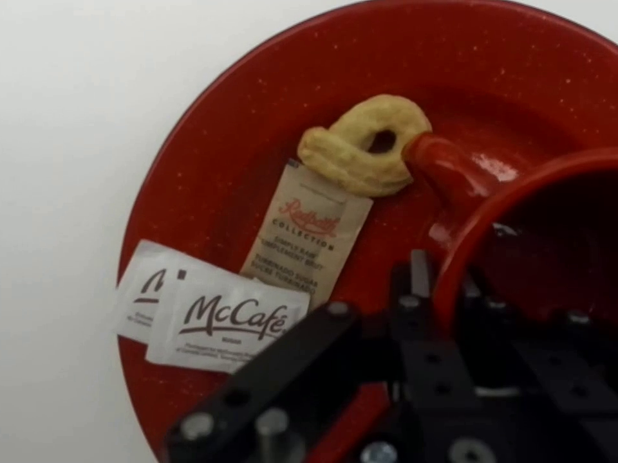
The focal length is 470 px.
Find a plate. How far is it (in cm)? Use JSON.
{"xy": [525, 87], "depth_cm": 18.9}
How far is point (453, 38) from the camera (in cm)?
18.9
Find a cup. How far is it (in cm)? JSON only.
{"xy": [606, 232], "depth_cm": 17.5}
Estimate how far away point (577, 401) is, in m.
0.09
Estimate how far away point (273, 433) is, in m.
0.09
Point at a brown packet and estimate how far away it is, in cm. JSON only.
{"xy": [317, 214], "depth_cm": 21.2}
